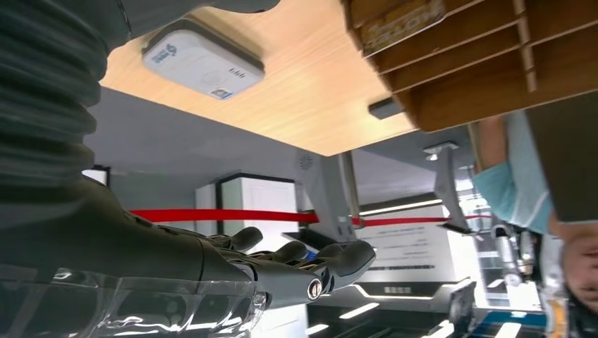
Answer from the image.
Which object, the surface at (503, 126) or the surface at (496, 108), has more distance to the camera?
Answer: The surface at (503, 126).
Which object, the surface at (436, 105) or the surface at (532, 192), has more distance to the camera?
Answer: The surface at (532, 192).
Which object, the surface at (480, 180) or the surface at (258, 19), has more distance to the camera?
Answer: The surface at (480, 180).
